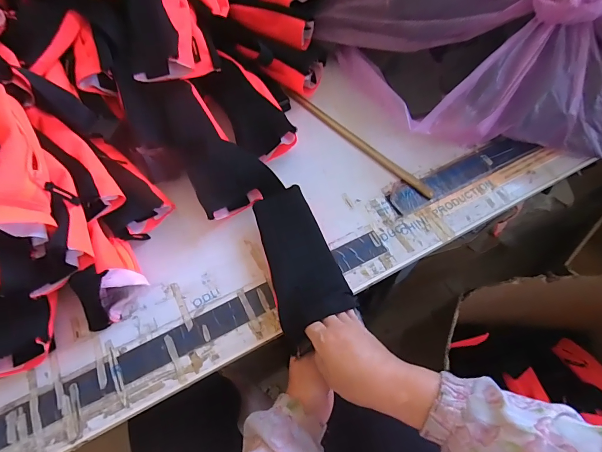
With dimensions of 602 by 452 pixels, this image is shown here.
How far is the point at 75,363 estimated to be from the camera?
448 millimetres

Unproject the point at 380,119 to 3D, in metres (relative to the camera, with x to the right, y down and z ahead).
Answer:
(0.133, -0.180, 0.586)

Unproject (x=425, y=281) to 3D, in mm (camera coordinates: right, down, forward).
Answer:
(459, 206, 1285)

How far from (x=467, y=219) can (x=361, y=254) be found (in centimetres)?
17.6

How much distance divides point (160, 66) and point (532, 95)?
0.567 m

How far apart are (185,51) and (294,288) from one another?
15.58 inches

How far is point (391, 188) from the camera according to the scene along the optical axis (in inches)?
22.18

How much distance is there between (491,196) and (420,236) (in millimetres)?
141

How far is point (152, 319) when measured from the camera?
0.475 m

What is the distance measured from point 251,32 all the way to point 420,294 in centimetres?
103.0

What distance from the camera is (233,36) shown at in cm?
65.5

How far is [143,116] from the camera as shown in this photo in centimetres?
53.5

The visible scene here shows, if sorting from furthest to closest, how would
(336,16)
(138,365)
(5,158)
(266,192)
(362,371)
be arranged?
(336,16), (266,192), (138,365), (5,158), (362,371)

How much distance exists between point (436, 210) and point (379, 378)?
0.989 feet

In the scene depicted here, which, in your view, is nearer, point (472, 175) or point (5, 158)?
point (5, 158)

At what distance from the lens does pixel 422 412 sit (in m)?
0.309

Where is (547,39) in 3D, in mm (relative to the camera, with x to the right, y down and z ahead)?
(352, -267, 498)

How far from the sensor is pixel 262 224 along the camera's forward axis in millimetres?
500

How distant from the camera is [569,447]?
26.4 centimetres

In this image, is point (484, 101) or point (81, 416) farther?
point (484, 101)

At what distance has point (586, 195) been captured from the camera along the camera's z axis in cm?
121.5

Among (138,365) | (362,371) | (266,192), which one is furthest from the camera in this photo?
(266,192)

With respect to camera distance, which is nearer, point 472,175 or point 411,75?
point 472,175
